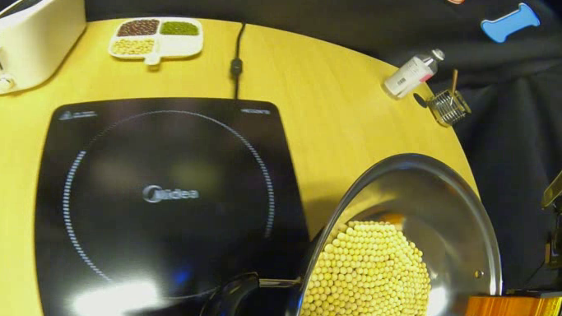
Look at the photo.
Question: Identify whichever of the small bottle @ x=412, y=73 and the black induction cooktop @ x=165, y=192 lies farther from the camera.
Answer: The small bottle.

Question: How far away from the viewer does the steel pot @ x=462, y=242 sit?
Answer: 206 millimeters.

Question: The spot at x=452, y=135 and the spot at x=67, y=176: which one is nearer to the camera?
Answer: The spot at x=67, y=176.

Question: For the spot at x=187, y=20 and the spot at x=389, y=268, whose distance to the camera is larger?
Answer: The spot at x=187, y=20.

